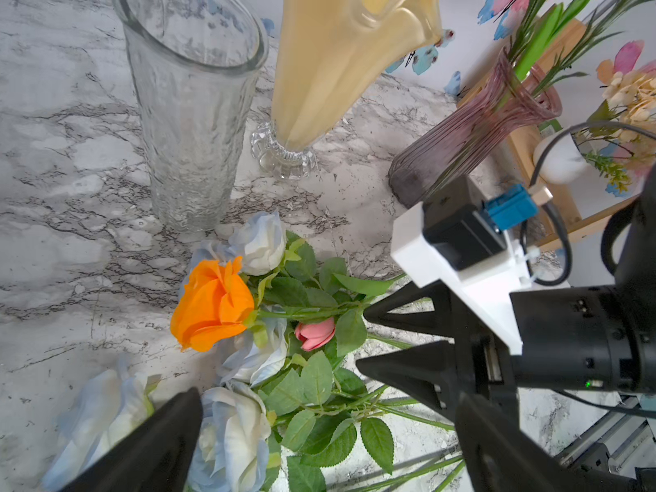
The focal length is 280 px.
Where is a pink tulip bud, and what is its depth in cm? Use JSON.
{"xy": [314, 333], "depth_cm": 23.6}
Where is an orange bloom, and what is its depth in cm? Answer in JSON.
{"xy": [213, 311], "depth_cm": 17.0}
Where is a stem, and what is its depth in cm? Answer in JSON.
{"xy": [434, 467], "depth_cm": 31.6}
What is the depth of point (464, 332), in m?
0.16
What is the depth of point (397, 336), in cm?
36.7
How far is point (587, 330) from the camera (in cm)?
13.8
